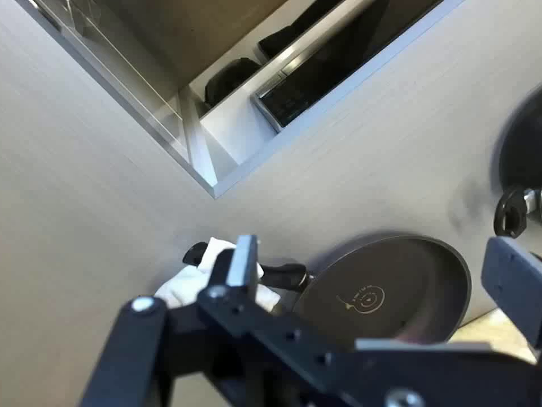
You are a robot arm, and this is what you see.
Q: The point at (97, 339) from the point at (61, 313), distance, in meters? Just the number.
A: 0.067
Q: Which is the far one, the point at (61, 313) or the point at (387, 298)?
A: point at (387, 298)
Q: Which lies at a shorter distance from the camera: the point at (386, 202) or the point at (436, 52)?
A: point at (436, 52)
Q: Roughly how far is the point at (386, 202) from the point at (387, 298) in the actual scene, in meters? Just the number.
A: 0.188
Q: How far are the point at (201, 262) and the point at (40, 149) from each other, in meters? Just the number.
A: 0.220
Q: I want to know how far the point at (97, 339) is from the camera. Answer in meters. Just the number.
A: 0.616
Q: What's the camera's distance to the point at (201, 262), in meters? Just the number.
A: 0.481
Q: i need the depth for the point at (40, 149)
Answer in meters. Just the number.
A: 0.479
